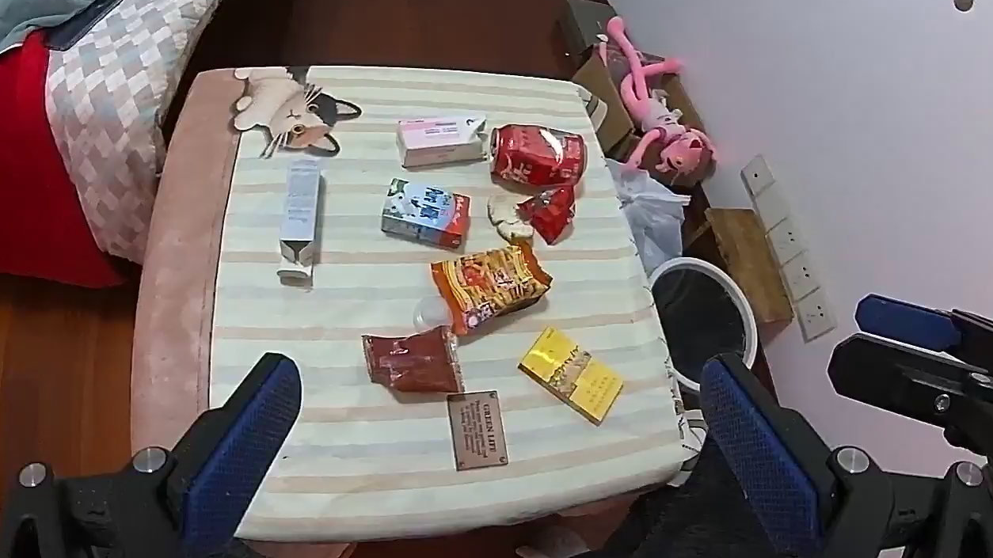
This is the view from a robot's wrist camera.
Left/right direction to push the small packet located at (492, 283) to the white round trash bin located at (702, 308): right.
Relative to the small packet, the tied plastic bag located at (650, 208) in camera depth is farther.
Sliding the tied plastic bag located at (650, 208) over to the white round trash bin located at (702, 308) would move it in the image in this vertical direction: down.
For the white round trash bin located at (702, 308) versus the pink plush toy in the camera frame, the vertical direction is down.
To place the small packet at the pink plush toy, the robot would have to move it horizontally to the right in the image.
